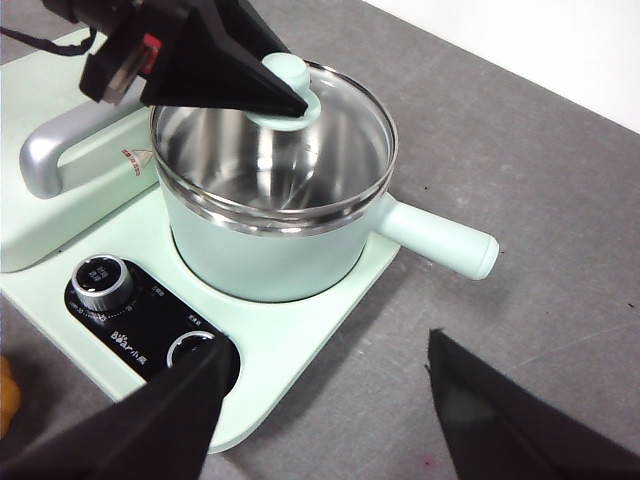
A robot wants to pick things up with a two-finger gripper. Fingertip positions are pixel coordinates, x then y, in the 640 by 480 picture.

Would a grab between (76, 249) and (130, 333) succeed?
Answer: Yes

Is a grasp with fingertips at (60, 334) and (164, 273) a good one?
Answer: No

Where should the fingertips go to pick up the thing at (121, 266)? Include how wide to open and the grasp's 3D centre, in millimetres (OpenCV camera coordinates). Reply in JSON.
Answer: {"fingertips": [[61, 306], [146, 270]], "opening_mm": 54, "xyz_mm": [-148, 33, 301]}

